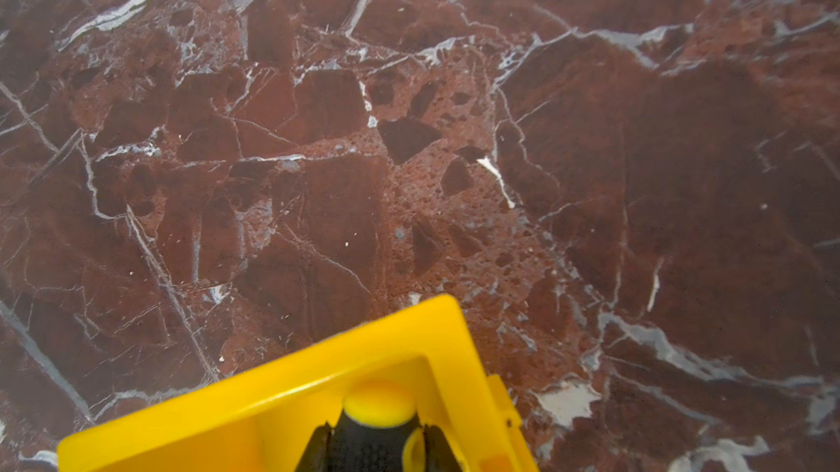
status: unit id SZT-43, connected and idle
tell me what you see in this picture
a yellow plastic object with a black and yellow part inside it sits at the bottom edge, against a reddish-brown marbled surface with pale veins.

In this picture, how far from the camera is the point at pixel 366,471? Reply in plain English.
The distance between the lens and the point at pixel 366,471 is 0.072 meters.

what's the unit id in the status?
SZT-43

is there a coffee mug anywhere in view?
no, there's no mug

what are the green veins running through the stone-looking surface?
the veins aren't green, they're whitish and grey.

